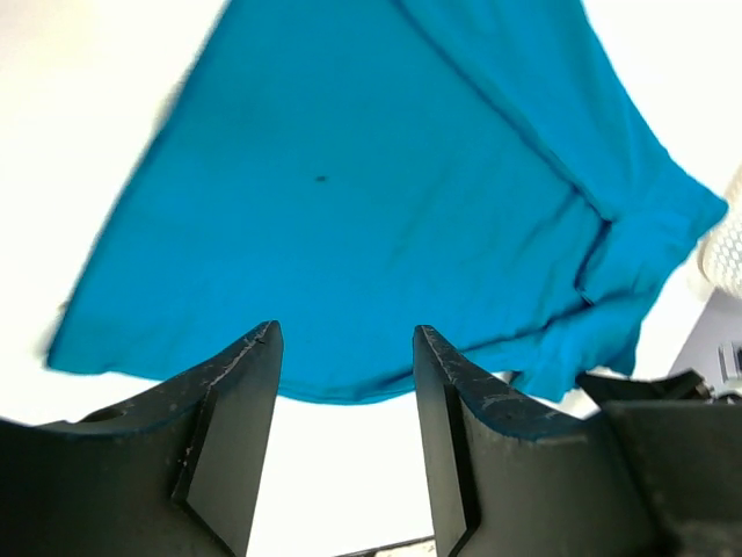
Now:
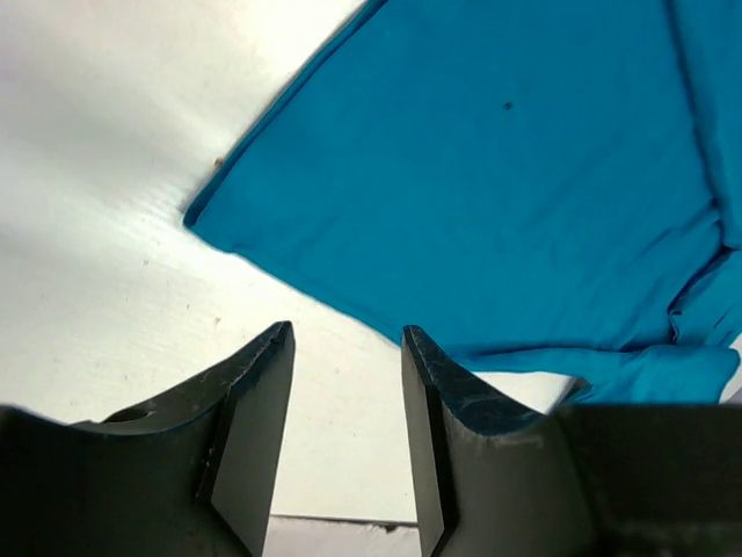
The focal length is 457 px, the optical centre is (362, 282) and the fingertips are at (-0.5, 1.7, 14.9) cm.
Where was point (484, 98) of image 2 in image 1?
[294, 178]
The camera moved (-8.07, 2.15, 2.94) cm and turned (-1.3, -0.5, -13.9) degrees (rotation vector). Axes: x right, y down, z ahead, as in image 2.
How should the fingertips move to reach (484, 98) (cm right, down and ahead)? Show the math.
Same point in image 1: (294, 178)
Lens distortion: small
With the camera's turn undone = (294, 178) rotated by (1.3, 0.5, 13.9) degrees = (326, 154)
Shift in x = 326 - 484 = -158 px
Pixels from centre = 326 - 362 = -36 px
Depth = (focal length * move right - pixels from centre * move ahead) / shift = (457 * (-8.07) - (-36) * 2.94) / (-158) = (-3687.99 - (-105.84)) / (-158) = -3582.15 / (-158) = 22.7 cm
Right of the camera: about 6.1 cm
Down from the camera: about -9.3 cm
From the fingertips = (right, down, depth) - fingertips = (6.1, -9.3, 22.7) - (-0.5, 1.7, 14.9) = (6.6, -11.0, 7.8) cm
Between the fingers? no
